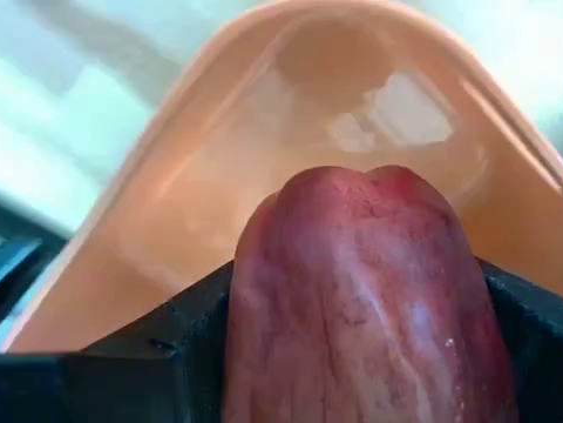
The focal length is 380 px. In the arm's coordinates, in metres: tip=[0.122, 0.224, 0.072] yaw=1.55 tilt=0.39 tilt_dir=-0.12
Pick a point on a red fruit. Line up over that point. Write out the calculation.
Red fruit: pixel (367, 344)
Where the gripper would land: (364, 133)
Gap right in the picture ≈ -0.004 m
Gap up in the picture ≈ 0.029 m (as if seen from straight overhead; perspective puts the point's pixel below the landing spot)
Picture right, in the arm's axes = (cos(yaw), sin(yaw)) = (cos(1.55), sin(1.55)) = (0.021, 1.000)
Picture up, in the arm's axes = (-sin(yaw), cos(yaw)) = (-1.000, 0.021)
Move = gap right × picture right + gap up × picture up = -0.004 × (0.021, 1.000) + 0.029 × (-1.000, 0.021) = (-0.029, -0.003) m
Goal = tip + move = (0.122, 0.224) + (-0.029, -0.003) = (0.093, 0.221) m
Length of the move = √((-0.029)² + (-0.003)²) = 0.029 m
Lined up already (within 0.02 m)? 0.029 ≥ 0.02, so no
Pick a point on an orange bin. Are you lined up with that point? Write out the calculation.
Orange bin: pixel (330, 82)
Where the gripper would land: (364, 133)
Gap right in the picture ≈ -0.015 m
Gap up in the picture ≈ 0.022 m
Picture right, in the arm's axes = (cos(yaw), sin(yaw)) = (cos(1.55), sin(1.55)) = (0.021, 1.000)
Picture up, in the arm's axes = (-sin(yaw), cos(yaw)) = (-1.000, 0.021)
Move = gap right × picture right + gap up × picture up = -0.015 × (0.021, 1.000) + 0.022 × (-1.000, 0.021) = (-0.022, -0.015) m
Goal = tip + move = (0.122, 0.224) + (-0.022, -0.015) = (0.100, 0.209) m
Length of the move = √((-0.022)² + (-0.015)²) = 0.027 m
Lined up (within 0.02 m)? 0.027 ≥ 0.02, so no
